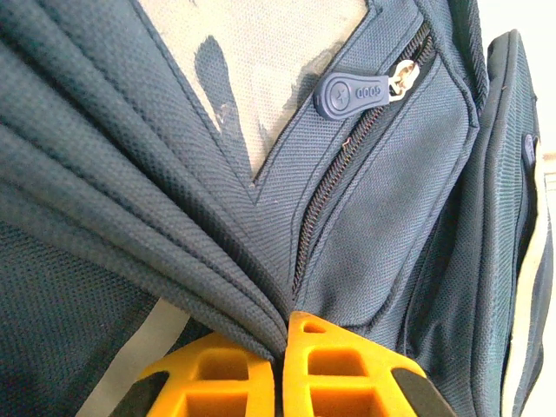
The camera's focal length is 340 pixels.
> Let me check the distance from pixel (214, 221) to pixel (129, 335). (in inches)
1.6in
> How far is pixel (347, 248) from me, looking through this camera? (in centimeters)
11.7cm
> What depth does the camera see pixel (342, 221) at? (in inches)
4.6in
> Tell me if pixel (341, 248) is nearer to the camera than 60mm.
No
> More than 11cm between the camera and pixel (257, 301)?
No
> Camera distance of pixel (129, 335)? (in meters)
0.084m
